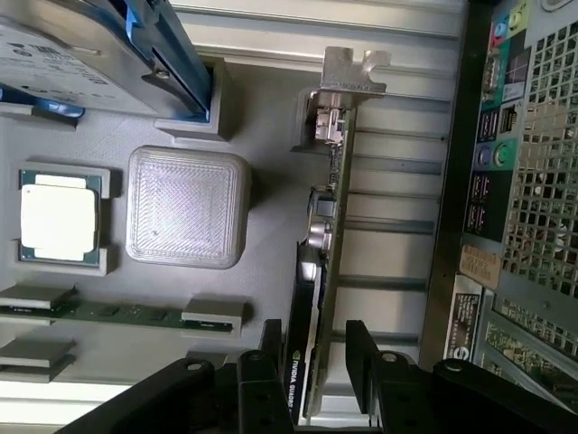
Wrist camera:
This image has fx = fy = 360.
gpu position in the image: (318, 272)
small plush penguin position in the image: no small plush penguin visible
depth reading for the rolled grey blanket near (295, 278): not in view
